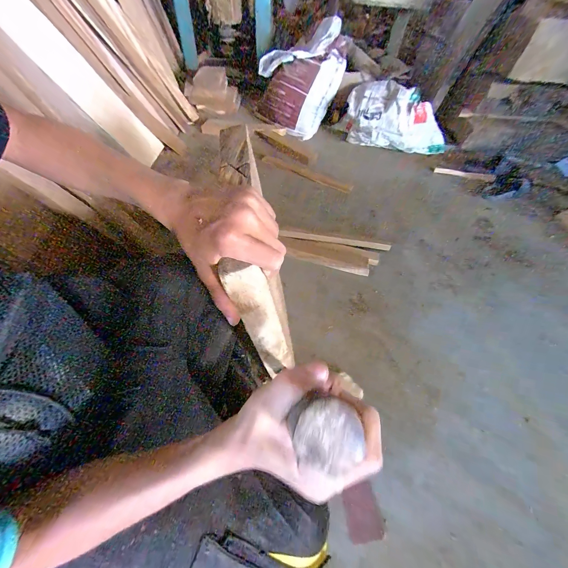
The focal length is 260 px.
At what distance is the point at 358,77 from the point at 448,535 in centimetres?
170.7

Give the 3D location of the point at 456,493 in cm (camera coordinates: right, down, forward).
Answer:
(29.7, 36.2, 45.0)

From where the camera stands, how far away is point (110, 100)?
2.940 feet

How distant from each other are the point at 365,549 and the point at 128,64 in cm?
160.9

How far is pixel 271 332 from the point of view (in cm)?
30.5

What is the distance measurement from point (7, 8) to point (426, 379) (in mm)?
1578

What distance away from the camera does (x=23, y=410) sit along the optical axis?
0.218 m

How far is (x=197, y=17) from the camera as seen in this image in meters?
1.783

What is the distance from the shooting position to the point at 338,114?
49.56 inches

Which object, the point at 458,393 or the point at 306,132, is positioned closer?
the point at 458,393

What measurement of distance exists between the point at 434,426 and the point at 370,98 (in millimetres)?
1352

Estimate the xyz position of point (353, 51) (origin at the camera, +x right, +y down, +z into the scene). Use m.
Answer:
(0.344, -1.150, 1.290)

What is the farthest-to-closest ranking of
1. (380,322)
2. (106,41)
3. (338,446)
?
1. (106,41)
2. (380,322)
3. (338,446)

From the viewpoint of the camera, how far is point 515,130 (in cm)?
108.5

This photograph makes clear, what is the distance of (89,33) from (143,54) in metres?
0.325

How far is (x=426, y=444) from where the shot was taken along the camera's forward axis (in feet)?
1.613

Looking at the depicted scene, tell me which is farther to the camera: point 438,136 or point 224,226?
point 438,136

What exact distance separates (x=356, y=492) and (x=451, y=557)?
0.156 m

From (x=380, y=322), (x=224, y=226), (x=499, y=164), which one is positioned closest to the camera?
(x=224, y=226)

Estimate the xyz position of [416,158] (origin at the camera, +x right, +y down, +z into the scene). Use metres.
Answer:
(0.617, -0.587, 1.220)

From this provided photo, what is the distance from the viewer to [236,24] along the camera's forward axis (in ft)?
5.488

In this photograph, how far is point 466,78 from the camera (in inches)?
41.37

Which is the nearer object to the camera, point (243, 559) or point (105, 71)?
point (243, 559)
